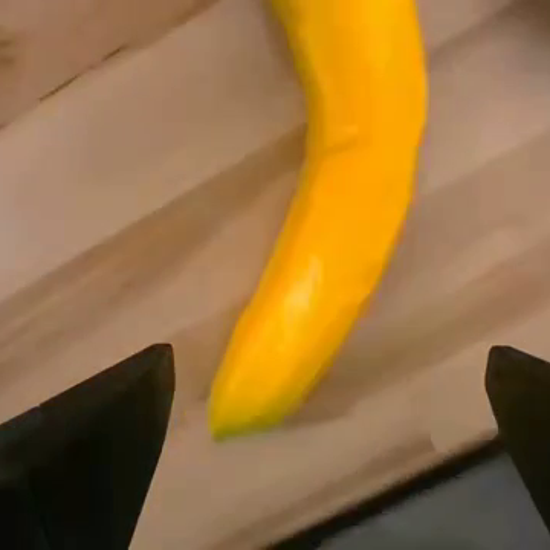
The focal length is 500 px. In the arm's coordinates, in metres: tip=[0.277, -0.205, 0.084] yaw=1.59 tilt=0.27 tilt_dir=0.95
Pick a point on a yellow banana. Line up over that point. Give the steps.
Yellow banana: at (330, 213)
Where the gripper would land: (290, 272)
Gap right in the image ≈ 0.011 m
Gap up in the image ≈ 0.018 m
Image right, in the arm's axes = (cos(yaw), sin(yaw)) = (cos(1.59), sin(1.59)) = (-0.019, 1.000)
Image up, in the arm's axes = (-sin(yaw), cos(yaw)) = (-1.000, -0.019)
Move = gap right * image right + gap up * image up = 0.011 * (-0.019, 1.000) + 0.018 * (-1.000, -0.019) = (-0.018, 0.011) m
Goal = tip + move = (0.277, -0.205) + (-0.018, 0.011) = (0.259, -0.194) m
Length of the move = sqrt((-0.018)^2 + 0.011^2) = 0.021 m
Lined up already (within 0.02 m)? 0.021 >= 0.02, so no
